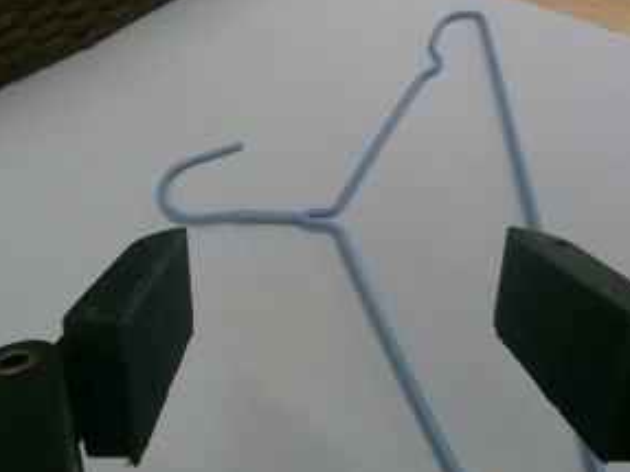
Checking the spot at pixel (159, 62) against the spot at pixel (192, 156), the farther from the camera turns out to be the spot at pixel (159, 62).
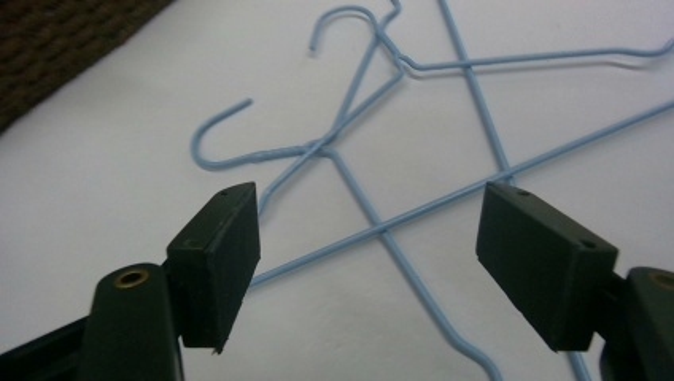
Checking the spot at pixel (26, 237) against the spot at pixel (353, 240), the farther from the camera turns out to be the spot at pixel (26, 237).
